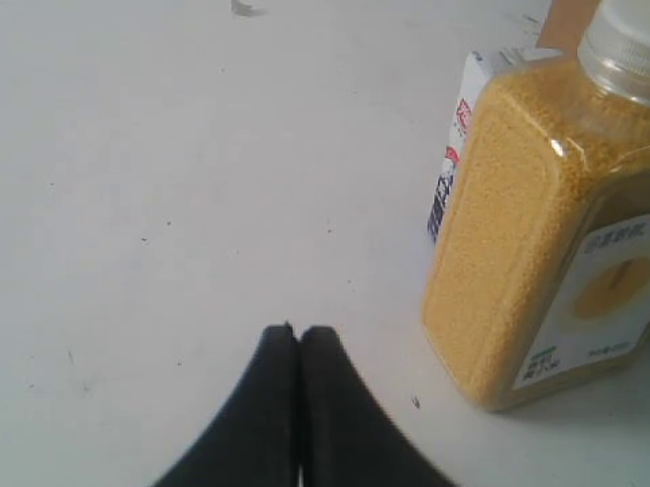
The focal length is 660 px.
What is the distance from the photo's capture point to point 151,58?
17.27 inches

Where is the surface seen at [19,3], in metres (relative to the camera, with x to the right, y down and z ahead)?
(-0.227, -0.179, 0.477)

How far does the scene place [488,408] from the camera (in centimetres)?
26.6

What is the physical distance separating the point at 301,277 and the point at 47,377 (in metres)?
0.116

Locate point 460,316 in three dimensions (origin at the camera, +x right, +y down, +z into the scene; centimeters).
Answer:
(5.1, 2.7, 25.7)

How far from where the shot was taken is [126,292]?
297 mm

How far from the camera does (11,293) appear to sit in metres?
0.290

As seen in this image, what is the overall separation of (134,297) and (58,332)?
0.034 meters

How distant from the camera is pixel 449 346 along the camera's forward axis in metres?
0.271

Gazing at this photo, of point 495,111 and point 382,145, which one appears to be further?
point 382,145

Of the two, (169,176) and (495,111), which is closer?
(495,111)

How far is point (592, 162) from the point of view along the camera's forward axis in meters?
0.186

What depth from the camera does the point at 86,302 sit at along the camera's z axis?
0.954ft

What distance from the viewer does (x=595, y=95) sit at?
0.647 ft

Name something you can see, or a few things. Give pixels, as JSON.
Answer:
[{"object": "small blue-silver carton", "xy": [451, 157]}]

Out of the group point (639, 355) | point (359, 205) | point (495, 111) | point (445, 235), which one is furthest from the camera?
point (359, 205)

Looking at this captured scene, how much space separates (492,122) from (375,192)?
0.152 meters
